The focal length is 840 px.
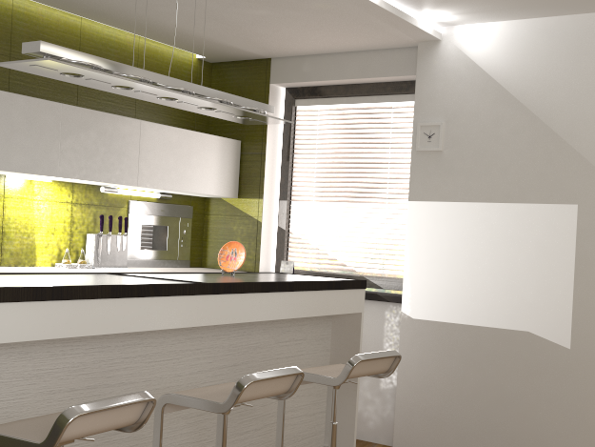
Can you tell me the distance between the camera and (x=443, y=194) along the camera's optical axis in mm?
5359

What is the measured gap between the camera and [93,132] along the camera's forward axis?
17.1 ft

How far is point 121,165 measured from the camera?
17.7 feet

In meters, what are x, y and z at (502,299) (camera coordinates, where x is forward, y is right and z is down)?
(5.11, 1.25, 0.46)

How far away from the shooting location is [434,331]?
210 inches

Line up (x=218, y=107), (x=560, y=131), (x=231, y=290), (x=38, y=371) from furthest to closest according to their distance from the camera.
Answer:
(x=560, y=131)
(x=218, y=107)
(x=231, y=290)
(x=38, y=371)

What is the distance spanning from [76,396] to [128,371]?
0.30 m

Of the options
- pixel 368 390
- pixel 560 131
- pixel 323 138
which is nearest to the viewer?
pixel 560 131

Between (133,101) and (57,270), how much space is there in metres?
1.45

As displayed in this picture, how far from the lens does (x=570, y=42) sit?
195 inches

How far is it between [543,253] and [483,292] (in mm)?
440

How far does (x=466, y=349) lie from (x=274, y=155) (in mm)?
2125

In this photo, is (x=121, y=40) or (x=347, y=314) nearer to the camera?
(x=347, y=314)

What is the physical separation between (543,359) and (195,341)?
7.04 ft

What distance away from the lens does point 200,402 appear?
3.13 meters

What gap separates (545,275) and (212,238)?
8.69 ft

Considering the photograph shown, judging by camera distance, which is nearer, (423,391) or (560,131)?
(560,131)

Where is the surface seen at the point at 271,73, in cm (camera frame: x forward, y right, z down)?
(629, -19, -110)

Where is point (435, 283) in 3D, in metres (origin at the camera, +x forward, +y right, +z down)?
(5.36, 0.88, 0.38)

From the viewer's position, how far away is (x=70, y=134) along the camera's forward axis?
16.6 feet

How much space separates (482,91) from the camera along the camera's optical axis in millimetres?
5250

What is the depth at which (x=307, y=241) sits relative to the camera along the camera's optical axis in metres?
6.29

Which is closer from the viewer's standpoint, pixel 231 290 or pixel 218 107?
pixel 231 290
